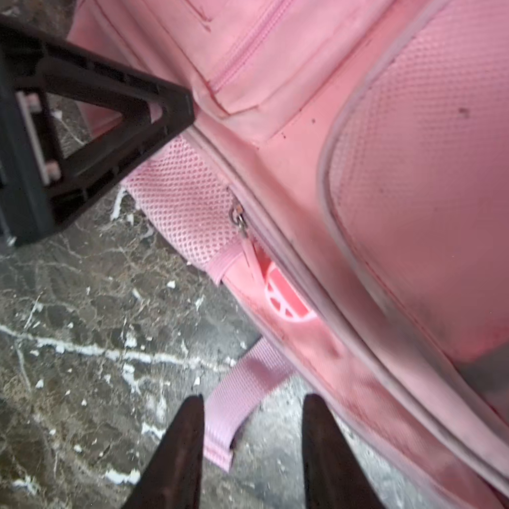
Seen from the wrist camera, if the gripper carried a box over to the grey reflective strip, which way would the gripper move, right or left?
Right.
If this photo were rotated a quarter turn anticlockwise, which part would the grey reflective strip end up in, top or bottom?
Top.
